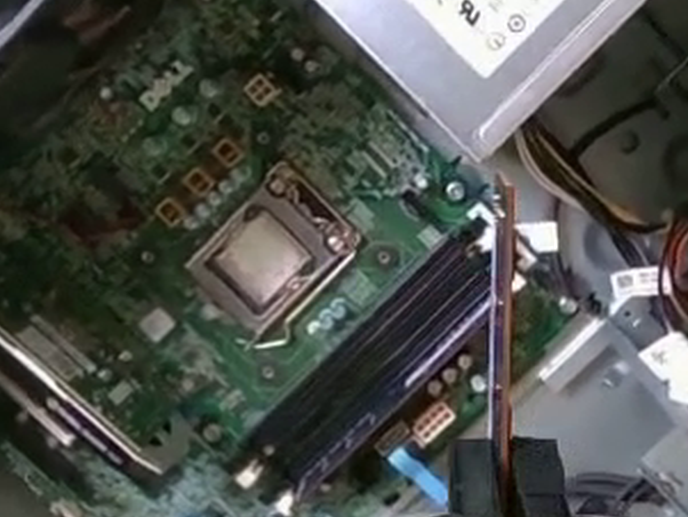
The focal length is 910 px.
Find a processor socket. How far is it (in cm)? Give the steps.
Location: (284, 243)
Opposite edges: (220, 306), (325, 201)
Apparent size = sqrt((325 - 220)**2 + (306 - 201)**2) = 148 px
Actual size ~ 6.7 cm
Depth = focal length * actual size / apparent size = 910 * 6.7 / 148 = 41.2 cm
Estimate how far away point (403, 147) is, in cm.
40.1
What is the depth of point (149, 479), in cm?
41.9
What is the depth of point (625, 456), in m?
0.44
